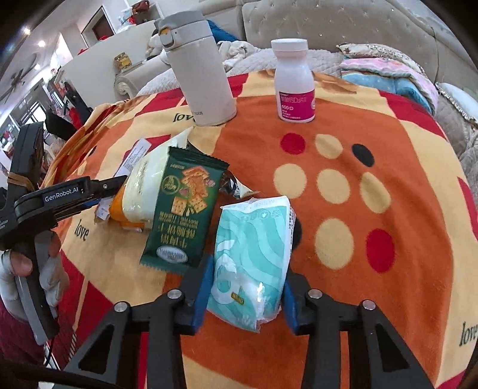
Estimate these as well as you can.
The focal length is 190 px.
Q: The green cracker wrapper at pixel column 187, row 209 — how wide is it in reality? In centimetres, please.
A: Roughly 4.4 cm.
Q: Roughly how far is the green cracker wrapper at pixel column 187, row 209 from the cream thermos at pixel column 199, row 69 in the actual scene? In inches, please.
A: Roughly 6.7 in.
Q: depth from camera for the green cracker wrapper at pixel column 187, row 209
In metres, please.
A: Roughly 0.135 m.
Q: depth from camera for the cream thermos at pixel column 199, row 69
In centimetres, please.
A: Roughly 16.7 cm.
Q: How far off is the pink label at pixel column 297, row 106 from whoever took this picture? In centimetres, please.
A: Roughly 18.3 cm.
